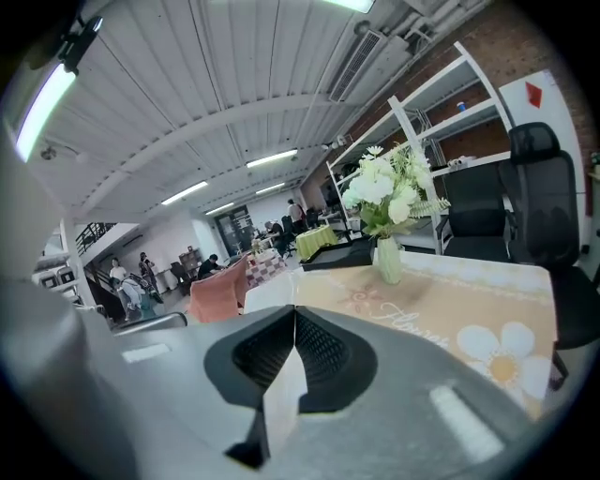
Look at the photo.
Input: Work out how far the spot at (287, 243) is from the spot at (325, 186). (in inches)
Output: It comes to 81.7 inches.
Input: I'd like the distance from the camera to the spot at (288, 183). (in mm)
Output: 5092 millimetres, roughly.
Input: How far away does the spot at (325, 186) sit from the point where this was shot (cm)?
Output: Its depth is about 396.1 centimetres.
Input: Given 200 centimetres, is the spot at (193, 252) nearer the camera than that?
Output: no
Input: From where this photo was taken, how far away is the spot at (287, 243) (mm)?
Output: 4374 millimetres or so.
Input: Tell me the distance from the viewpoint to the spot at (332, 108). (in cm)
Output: The depth is 222.0 centimetres.
